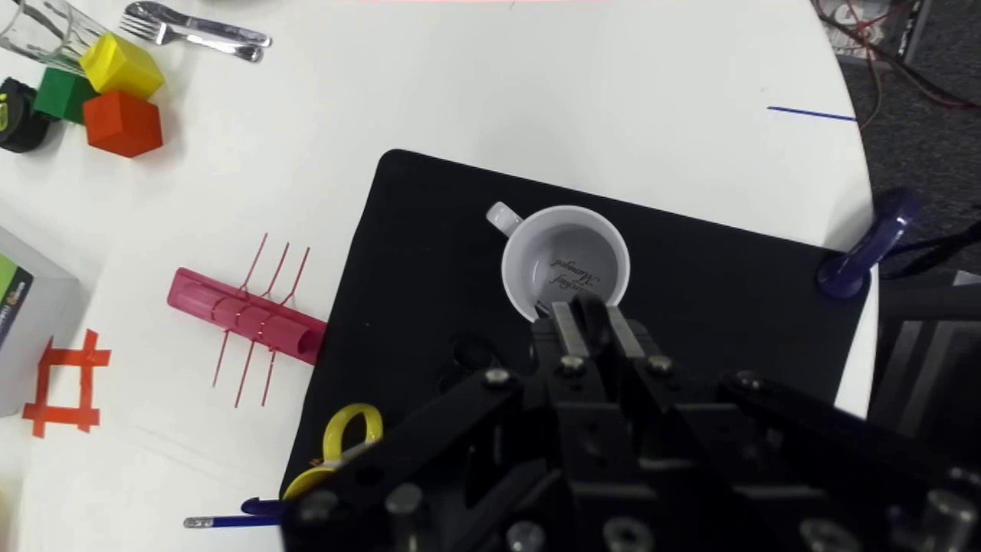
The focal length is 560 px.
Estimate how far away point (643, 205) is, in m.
0.472
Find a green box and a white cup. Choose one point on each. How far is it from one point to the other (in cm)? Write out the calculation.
Green box: at (66, 90), depth ≈ 61.5 cm
White cup: at (567, 255), depth ≈ 47.5 cm
Gap across the image ≈ 56.3 cm
Depth gap = 61.5 − 47.5 = 14.0 cm
Total distance = √(gap across the image² + depth gap²) = √(56.3² + 14.0²) = 58.0 cm
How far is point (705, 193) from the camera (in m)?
0.459
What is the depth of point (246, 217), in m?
0.583
